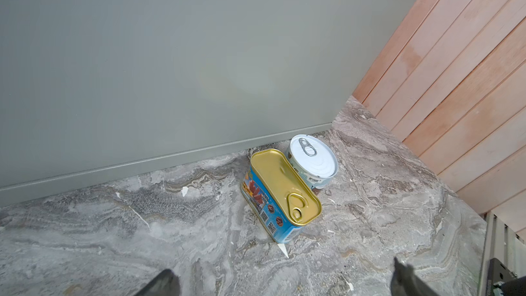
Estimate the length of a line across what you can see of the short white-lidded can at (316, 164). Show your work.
Physical size ≈ 7.7 cm
Endpoints: (293, 137), (330, 180)
Size in the image = √((330 - 293)² + (180 - 137)²) = 57 px
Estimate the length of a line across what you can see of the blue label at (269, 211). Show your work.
Physical size ≈ 8.8 cm
Endpoints: (243, 181), (292, 238)
Size in the image = √((292 - 243)² + (238 - 181)²) = 75 px
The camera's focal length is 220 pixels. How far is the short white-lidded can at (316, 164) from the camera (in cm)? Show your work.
Distance from the camera = focal length × physical size / size in the image = 220 × 7.7 / 57 = 29.7 cm
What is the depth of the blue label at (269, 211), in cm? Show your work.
Distance from the camera = focal length × physical size / size in the image = 220 × 8.8 / 75 = 25.8 cm
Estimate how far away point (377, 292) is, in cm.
27.7
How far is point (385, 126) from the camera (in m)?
0.68
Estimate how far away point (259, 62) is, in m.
0.24
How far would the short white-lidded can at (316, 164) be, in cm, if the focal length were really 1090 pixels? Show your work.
Distance from the camera = focal length × physical size / size in the image = 1090 × 7.7 / 57 = 147.2 cm
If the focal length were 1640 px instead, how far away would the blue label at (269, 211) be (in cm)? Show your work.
Distance from the camera = focal length × physical size / size in the image = 1640 × 8.8 / 75 = 192.4 cm
